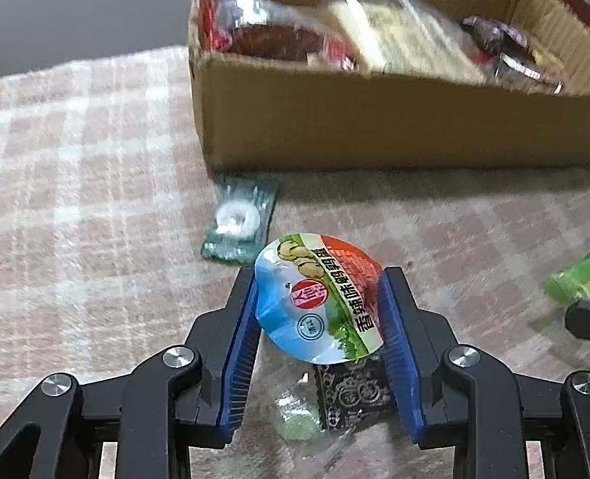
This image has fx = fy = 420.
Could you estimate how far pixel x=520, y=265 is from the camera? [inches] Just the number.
7.1
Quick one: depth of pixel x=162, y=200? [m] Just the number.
0.180
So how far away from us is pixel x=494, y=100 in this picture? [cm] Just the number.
15.9
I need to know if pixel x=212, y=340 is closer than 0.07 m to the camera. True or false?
false
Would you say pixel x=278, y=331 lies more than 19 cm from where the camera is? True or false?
false
